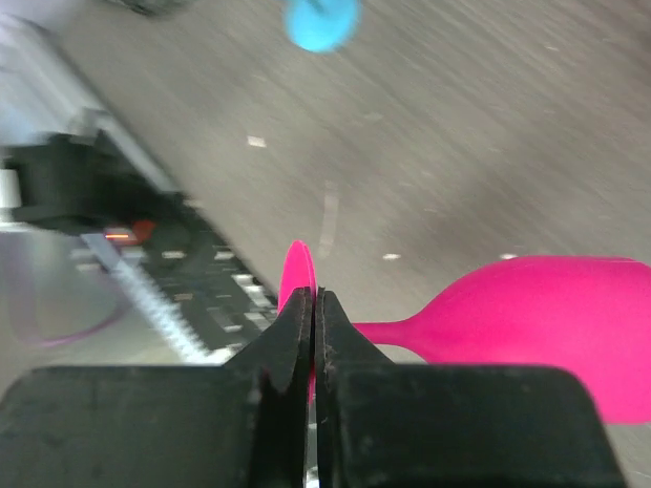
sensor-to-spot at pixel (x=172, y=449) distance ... 30 mm
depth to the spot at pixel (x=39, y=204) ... 358 mm
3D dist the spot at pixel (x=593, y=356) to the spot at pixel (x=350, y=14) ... 378 mm
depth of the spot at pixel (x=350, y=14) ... 410 mm
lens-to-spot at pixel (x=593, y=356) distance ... 160 mm
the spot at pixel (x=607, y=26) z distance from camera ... 349 mm
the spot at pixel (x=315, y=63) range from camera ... 421 mm
